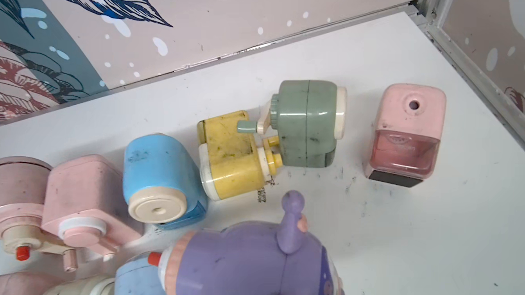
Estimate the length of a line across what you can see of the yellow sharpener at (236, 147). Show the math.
Physical span ≈ 8.6 cm
Edge pixels: (228, 114), (248, 191)
Apparent span = sqrt((248 - 228)^2 + (191 - 114)^2) = 80 px
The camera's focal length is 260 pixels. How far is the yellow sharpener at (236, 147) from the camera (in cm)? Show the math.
Distance from the camera = focal length * physical span / apparent span = 260 * 8.6 / 80 = 27.9 cm
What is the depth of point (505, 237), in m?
0.246
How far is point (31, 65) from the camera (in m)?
0.400
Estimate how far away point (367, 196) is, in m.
0.281
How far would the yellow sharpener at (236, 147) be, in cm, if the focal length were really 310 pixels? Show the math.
Distance from the camera = focal length * physical span / apparent span = 310 * 8.6 / 80 = 33.3 cm
